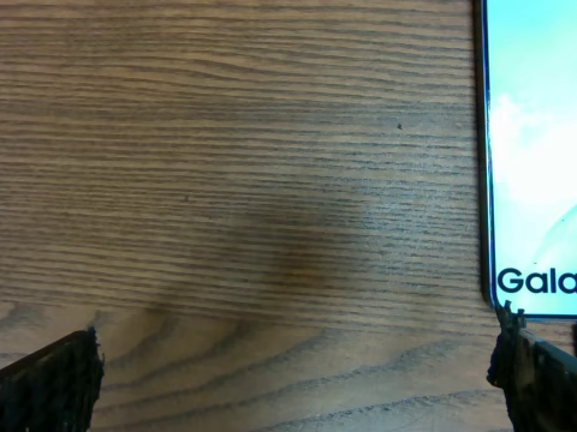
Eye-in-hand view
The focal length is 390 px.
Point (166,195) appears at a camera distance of 16.4 centimetres.
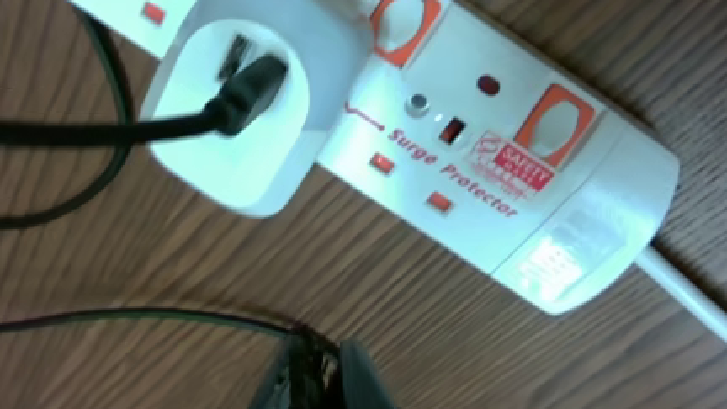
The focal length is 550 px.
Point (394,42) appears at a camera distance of 15.6 centimetres.
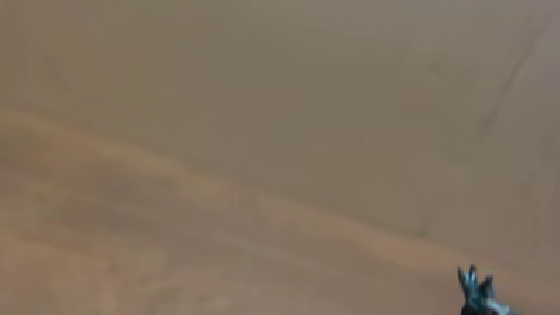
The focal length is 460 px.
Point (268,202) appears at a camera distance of 62.9 centimetres.
